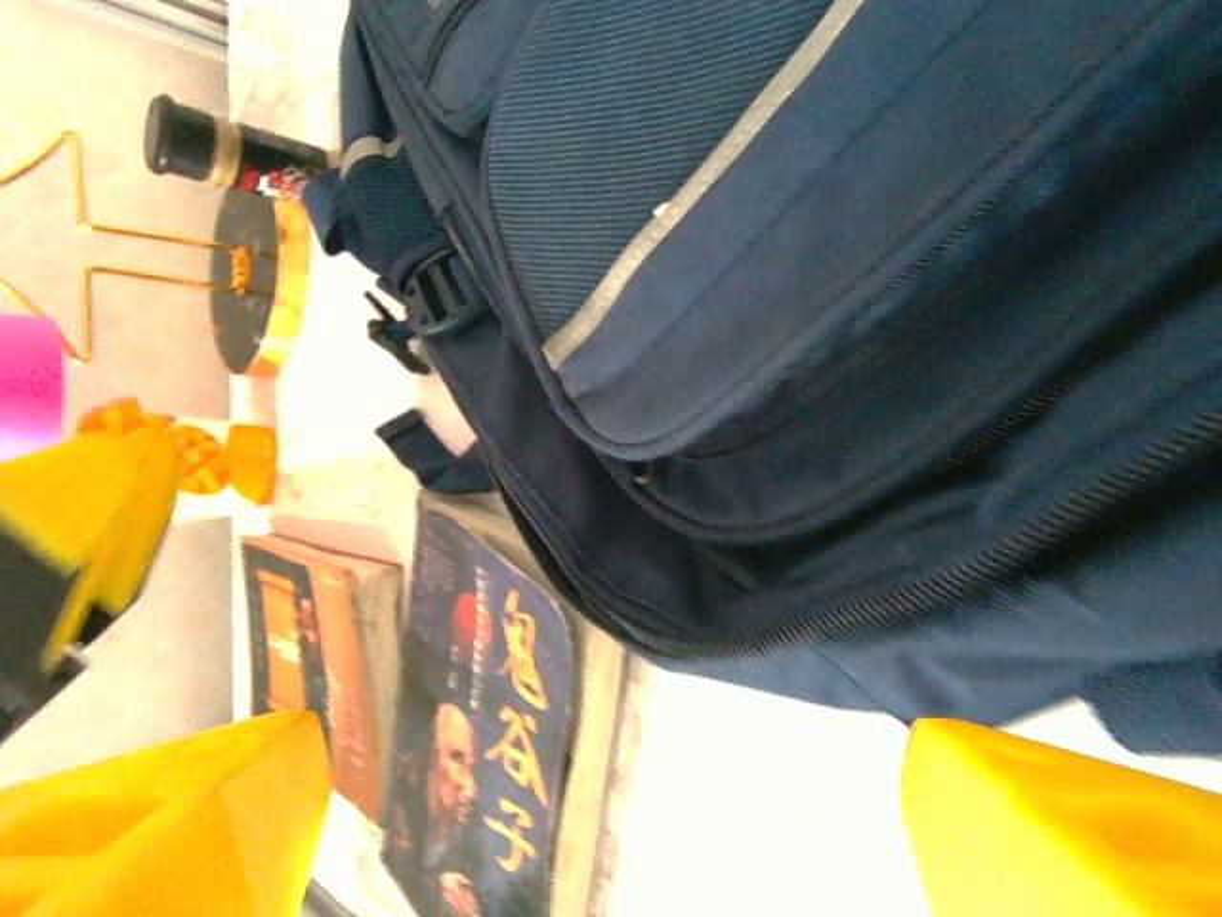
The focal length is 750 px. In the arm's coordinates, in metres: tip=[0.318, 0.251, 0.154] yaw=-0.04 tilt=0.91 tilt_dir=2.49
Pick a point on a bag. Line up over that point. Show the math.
Bag: pixel (802, 325)
Spot straight below the gripper: (907, 662)
Error right in the picture ≈ -0.019 m
Error up in the picture ≈ 0.068 m
Picture right, in the arm's axes = (cos(yaw), sin(yaw)) = (cos(-0.04), sin(-0.04)) = (0.999, -0.040)
Picture up, in the arm's axes = (-sin(yaw), cos(yaw)) = (0.040, 0.999)
Move = error right × picture right + error up × picture up = -0.019 × (0.999, -0.040) + 0.068 × (0.040, 0.999) = (-0.016, 0.069) m
New position = tip + move = (0.318, 0.251) + (-0.016, 0.069) = (0.302, 0.320) m
Length of the move = √((-0.016)² + 0.069²) = 0.071 m
Already lined up (within 0.02 m)? 0.071 ≥ 0.02, so no
